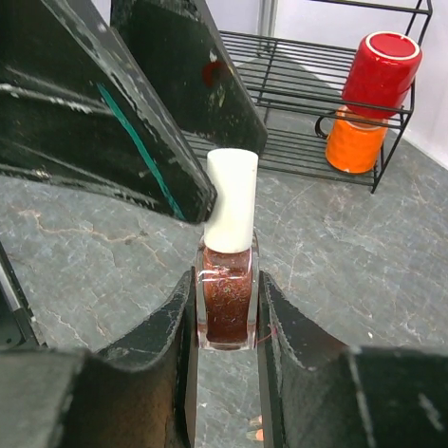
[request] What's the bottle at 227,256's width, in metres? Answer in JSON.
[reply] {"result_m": 0.019}
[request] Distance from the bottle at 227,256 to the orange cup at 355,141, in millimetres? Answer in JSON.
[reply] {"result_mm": 531}
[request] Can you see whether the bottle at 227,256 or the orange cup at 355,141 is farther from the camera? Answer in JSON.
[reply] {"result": "orange cup"}
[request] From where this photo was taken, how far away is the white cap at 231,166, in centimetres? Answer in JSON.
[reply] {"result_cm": 10.7}
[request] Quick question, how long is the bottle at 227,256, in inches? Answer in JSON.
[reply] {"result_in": 2.6}
